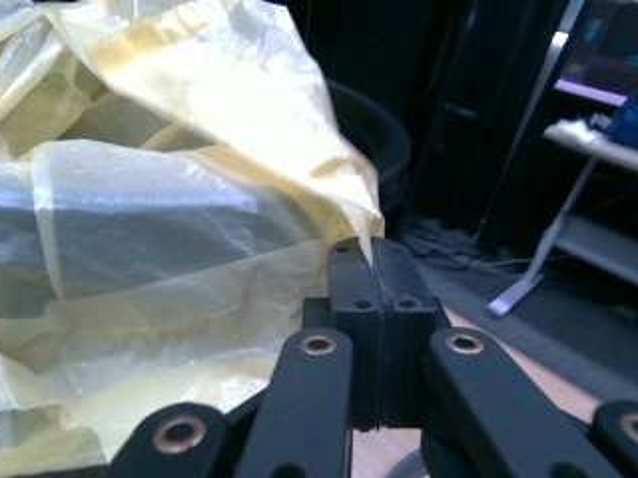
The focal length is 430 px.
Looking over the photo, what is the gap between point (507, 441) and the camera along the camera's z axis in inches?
1.96

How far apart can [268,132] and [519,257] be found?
88.79 inches

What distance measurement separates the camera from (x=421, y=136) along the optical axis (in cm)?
171.5

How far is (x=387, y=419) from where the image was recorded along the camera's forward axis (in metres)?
0.082

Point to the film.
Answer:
[154, 200]

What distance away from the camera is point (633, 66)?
152.9 cm

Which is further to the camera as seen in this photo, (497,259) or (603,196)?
(497,259)

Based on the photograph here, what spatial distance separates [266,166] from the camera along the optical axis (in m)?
0.115

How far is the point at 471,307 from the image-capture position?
69.71 inches

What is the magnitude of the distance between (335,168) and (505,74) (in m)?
2.164

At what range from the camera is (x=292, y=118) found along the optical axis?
0.134 m

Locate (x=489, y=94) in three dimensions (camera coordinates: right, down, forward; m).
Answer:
(0.801, -0.678, 2.011)

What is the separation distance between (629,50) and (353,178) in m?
1.907

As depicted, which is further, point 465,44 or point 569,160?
point 569,160

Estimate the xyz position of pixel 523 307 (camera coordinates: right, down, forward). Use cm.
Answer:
(88.1, 29.7, 184.4)

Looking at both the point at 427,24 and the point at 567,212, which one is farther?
the point at 567,212

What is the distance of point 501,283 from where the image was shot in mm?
1982

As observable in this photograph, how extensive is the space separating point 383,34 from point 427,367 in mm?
1659
